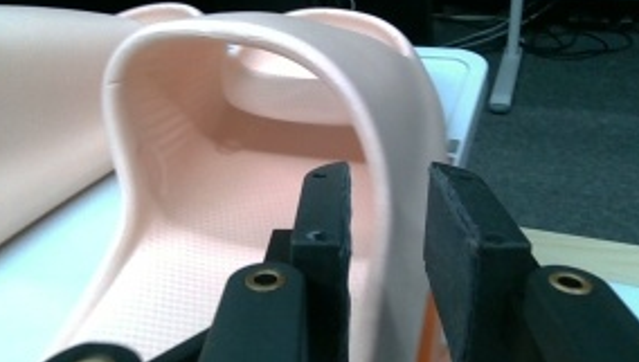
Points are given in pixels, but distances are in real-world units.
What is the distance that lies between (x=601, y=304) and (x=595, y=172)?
147.4 centimetres

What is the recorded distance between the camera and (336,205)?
0.274ft

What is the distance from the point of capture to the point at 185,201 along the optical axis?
177mm

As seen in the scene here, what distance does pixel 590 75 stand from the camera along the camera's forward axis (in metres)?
1.683

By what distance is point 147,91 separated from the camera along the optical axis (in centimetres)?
16.8

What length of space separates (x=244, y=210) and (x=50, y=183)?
11.6cm

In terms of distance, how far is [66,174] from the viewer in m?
0.243

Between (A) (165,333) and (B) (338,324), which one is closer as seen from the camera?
(B) (338,324)

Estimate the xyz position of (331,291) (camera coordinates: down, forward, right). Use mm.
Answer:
(16, 74, 2)

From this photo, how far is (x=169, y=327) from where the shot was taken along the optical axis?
0.152 meters

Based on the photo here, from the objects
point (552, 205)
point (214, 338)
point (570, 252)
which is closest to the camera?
point (214, 338)

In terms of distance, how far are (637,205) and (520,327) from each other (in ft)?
4.602

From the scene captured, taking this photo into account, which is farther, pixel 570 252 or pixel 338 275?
pixel 570 252

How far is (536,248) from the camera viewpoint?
388 mm

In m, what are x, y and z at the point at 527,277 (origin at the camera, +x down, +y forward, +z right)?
(0.014, 0.069, 0.030)

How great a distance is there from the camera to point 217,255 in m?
0.171

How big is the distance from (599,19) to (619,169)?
3.034 feet

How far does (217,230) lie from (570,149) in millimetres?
1474

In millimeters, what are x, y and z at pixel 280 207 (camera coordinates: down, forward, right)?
(10, 184, -14)

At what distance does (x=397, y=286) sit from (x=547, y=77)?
72.85 inches

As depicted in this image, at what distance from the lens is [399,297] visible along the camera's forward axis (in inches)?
3.69

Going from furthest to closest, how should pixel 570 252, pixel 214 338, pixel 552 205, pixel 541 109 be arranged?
pixel 541 109
pixel 552 205
pixel 570 252
pixel 214 338

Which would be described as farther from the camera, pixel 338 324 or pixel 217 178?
pixel 217 178
